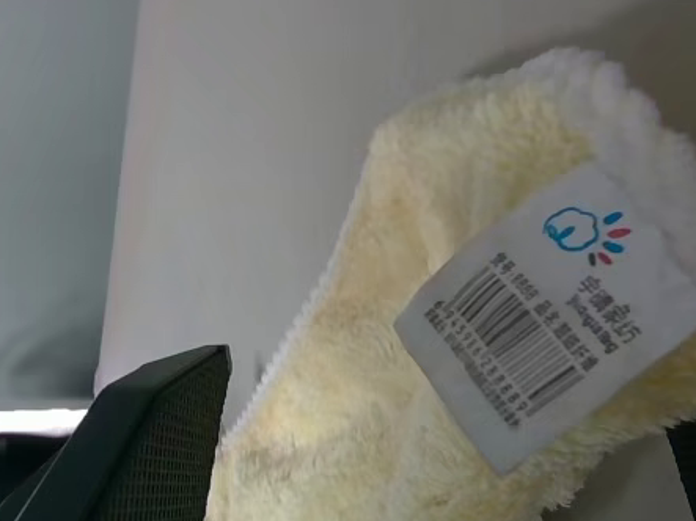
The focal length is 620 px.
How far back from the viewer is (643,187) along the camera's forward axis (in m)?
0.083

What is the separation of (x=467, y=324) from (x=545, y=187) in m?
0.022

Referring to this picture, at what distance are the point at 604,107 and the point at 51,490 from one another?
8.3cm

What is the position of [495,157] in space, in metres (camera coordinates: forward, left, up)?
(0.098, -0.023, 0.016)

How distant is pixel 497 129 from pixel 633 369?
4.4cm

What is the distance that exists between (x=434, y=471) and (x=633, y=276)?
0.056 m

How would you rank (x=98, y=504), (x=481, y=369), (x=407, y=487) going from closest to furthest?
(x=98, y=504) < (x=481, y=369) < (x=407, y=487)

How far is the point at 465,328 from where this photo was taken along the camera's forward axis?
0.273 feet

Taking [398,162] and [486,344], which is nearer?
[486,344]

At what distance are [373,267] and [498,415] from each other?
6.3cm

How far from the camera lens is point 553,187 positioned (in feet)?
0.285

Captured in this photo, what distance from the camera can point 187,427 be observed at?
0.266ft

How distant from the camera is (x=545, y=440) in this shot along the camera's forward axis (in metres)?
0.075

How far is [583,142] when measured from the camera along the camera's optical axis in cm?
8.7

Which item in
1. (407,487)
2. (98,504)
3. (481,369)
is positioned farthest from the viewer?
(407,487)

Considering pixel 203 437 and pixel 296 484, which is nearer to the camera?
pixel 203 437

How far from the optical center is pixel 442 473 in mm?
110

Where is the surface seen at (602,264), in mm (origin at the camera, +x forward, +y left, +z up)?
(76, -32, -1)

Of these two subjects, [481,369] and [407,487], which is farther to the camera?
[407,487]

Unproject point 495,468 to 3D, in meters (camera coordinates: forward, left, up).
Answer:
(0.079, -0.019, -0.027)

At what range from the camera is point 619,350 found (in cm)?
7.0

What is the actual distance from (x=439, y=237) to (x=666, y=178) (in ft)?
0.135

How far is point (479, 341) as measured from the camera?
0.082m
